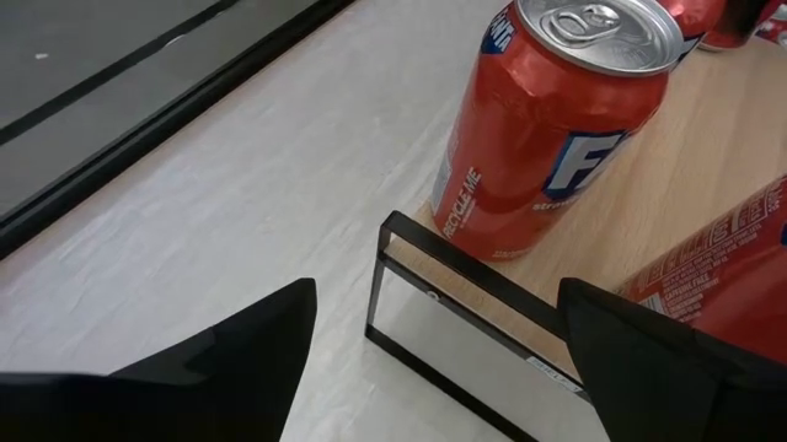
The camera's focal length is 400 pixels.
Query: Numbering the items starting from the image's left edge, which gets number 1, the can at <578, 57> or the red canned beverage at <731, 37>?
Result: The can
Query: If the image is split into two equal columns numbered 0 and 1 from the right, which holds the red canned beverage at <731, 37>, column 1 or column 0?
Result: Column 0
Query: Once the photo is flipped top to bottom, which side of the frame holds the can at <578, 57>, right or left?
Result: Right
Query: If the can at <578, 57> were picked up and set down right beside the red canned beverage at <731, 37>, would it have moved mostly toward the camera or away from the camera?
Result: Away from the camera
